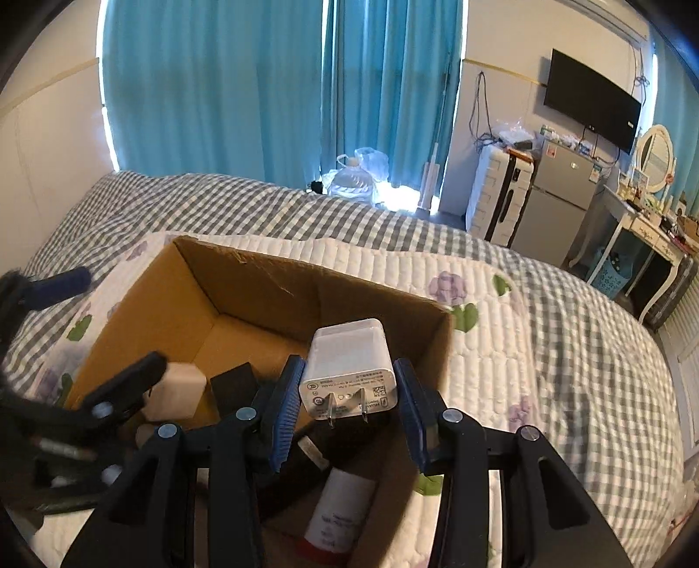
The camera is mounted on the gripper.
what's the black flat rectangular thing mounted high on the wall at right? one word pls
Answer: TV
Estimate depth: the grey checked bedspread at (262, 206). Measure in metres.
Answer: 0.396 m.
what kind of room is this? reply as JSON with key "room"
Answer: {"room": "bedroom"}
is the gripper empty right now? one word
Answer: No
